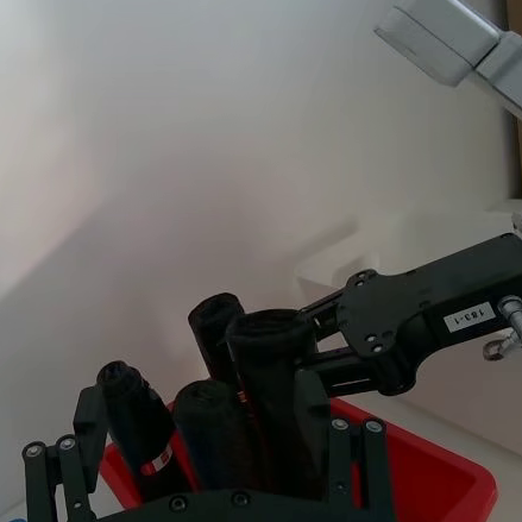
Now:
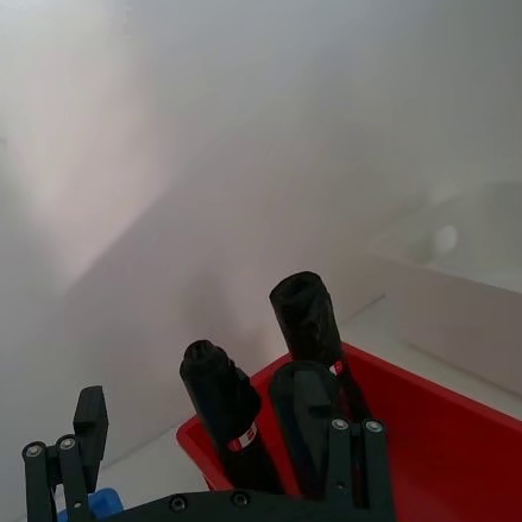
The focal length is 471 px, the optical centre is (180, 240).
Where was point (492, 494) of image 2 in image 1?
[397, 510]
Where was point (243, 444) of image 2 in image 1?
[156, 467]
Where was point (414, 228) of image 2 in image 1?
[338, 254]
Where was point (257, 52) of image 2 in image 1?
[188, 81]
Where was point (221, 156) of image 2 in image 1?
[151, 179]
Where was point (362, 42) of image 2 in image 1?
[289, 76]
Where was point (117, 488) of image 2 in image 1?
hidden
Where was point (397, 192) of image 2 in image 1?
[325, 219]
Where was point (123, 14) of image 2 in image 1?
[53, 37]
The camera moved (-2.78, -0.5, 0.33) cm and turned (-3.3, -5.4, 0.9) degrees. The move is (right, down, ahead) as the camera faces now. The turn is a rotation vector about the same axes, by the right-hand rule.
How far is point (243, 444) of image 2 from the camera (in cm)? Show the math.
Same point in image 1: (156, 467)
Lens distortion: small
Corrected for the turn = (156, 467) rotated by (3.3, 5.4, -0.9) degrees = (204, 434)
Parallax in x = 204 - 243 = -39 px
Pixels from centre = 204 - 180 = 24 px
Depth = (focal length · move right - pixels from centre · move ahead) / parallax = (471 · (-2.78) - 24 · 0.33) / (-39) = (-1309.38 - 7.92) / (-39) = -1317.3 / (-39) = 33.8 cm
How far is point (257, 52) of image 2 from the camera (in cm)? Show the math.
Same point in image 1: (188, 81)
Lens distortion: small
Corrected for the turn = (188, 81) rotated by (3.3, 5.4, -0.9) degrees = (230, 49)
Parallax in x = 230 - 257 = -27 px
Pixels from centre = 230 - 180 = 50 px
Depth = (focal length · move right - pixels from centre · move ahead) / parallax = (471 · (-2.78) - 50 · 0.33) / (-27) = (-1309.38 - 16.5) / (-27) = -1325.88 / (-27) = 49.1 cm
